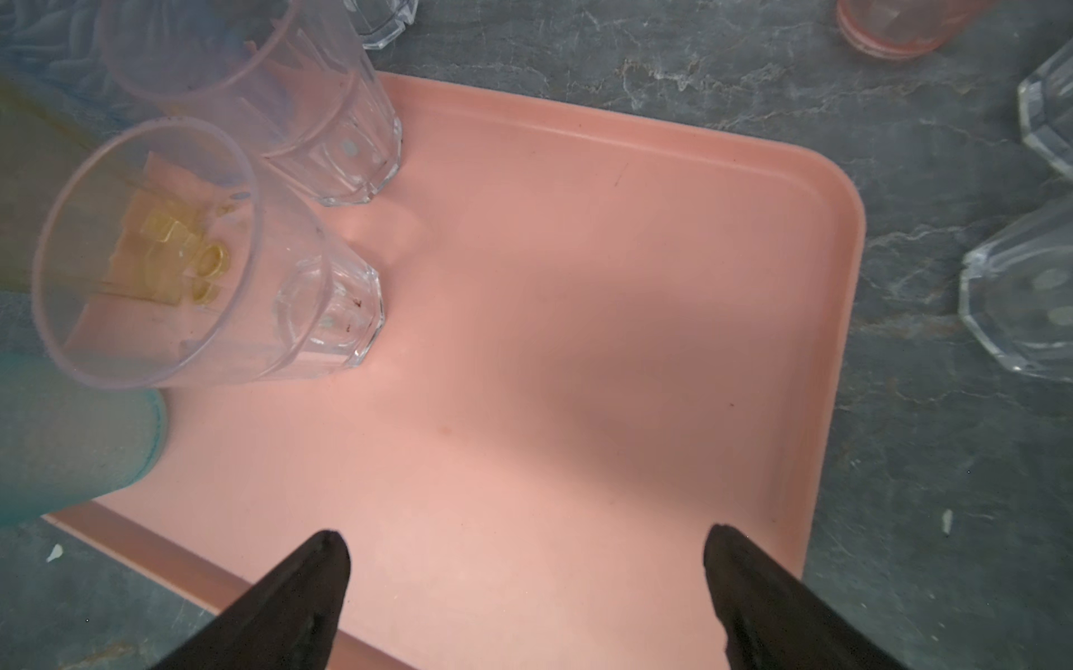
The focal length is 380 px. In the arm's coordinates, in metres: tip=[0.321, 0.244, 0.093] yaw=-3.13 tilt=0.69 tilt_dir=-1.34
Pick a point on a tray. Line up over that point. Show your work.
Tray: at (587, 401)
Spot straight below the gripper: (551, 486)
Error right in the picture ≈ 0.017 m
Error up in the picture ≈ 0.036 m
Picture right, in the arm's axes = (cos(yaw), sin(yaw)) = (cos(-3.13), sin(-3.13)) = (-1.000, -0.012)
Picture up, in the arm's axes = (-sin(yaw), cos(yaw)) = (0.012, -1.000)
Move = error right * picture right + error up * picture up = 0.017 * (-1.000, -0.012) + 0.036 * (0.012, -1.000) = (-0.017, -0.036) m
Target = tip + move = (0.321, 0.244) + (-0.017, -0.036) = (0.304, 0.208) m
Length of the move = sqrt((-0.017)^2 + (-0.036)^2) = 0.040 m
Already lined up (within 0.02 m)? 0.040 >= 0.02, so no
